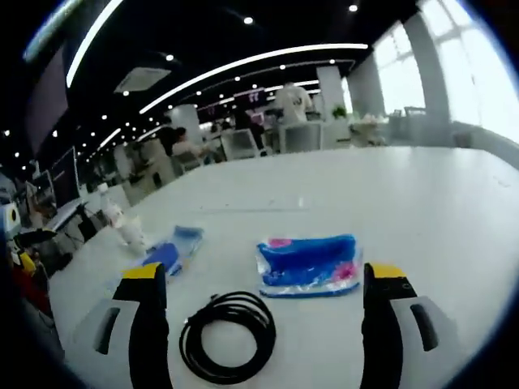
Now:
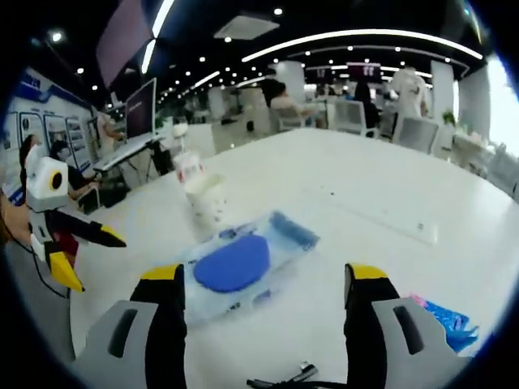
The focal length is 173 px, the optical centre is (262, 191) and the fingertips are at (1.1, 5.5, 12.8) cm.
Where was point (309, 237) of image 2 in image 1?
[197, 231]
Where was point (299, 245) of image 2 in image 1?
[193, 239]
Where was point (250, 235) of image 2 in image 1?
[164, 244]
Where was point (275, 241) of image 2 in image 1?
[179, 242]
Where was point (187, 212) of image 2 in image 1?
[121, 249]
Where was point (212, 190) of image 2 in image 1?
[133, 221]
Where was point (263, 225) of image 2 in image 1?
[170, 237]
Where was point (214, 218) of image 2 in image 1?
[140, 242]
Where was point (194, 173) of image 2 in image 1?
[119, 217]
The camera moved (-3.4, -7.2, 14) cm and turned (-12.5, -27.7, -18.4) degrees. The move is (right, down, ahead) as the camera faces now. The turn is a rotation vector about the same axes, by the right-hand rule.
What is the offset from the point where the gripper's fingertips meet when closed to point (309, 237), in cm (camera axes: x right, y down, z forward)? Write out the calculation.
Same point in image 1: (197, 231)
Lens distortion: small
Corrected for the turn = (197, 231) rotated by (12.5, 27.7, 18.4) degrees = (280, 183)
Disparity in y = 183 - 237 = -54 px
Pixels from centre = 183 - 191 = -8 px
Depth = (focal length * move down - pixels from centre * move ahead) / disparity = (173 * (-7.2) - (-8) * 14) / (-54) = (-1245.6 - (-112)) / (-54) = -1133.6 / (-54) = 21.0 cm
Right of the camera ~ 6.0 cm
Down from the camera ~ 6.0 cm
Offset = (right, down, depth) - fingertips = (6.0, 6.0, 21.0) - (1.1, 5.5, 12.8) = (4.9, 0.5, 8.2) cm
If I closed now, would that point be between the fingertips? no
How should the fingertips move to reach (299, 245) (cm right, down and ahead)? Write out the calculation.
Same point in image 1: (193, 239)
Lens distortion: small
Corrected for the turn = (193, 239) rotated by (12.5, 27.7, 18.4) degrees = (275, 189)
Disparity in y = 189 - 245 = -56 px
Pixels from centre = 189 - 191 = -2 px
Depth = (focal length * move down - pixels from centre * move ahead) / disparity = (173 * (-7.2) - (-2) * 14) / (-56) = (-1245.6 - (-28)) / (-56) = -1217.6 / (-56) = 21.7 cm
Right of the camera ~ 4.9 cm
Down from the camera ~ 7.3 cm
Offset = (right, down, depth) - fingertips = (4.9, 7.3, 21.7) - (1.1, 5.5, 12.8) = (3.8, 1.8, 8.9) cm
If I closed now, would that point be between the fingertips? no
